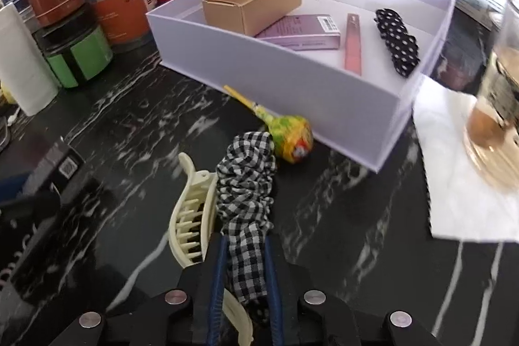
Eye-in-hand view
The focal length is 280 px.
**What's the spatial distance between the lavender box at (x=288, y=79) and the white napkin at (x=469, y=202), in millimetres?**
138 millimetres

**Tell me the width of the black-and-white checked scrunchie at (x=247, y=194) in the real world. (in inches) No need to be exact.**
1 inch

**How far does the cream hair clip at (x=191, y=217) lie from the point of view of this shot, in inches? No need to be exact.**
6 inches

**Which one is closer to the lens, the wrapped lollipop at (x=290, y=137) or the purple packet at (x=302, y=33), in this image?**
The wrapped lollipop

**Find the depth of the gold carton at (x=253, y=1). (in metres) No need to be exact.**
0.21 metres

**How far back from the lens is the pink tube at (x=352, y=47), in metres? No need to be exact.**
0.21 metres

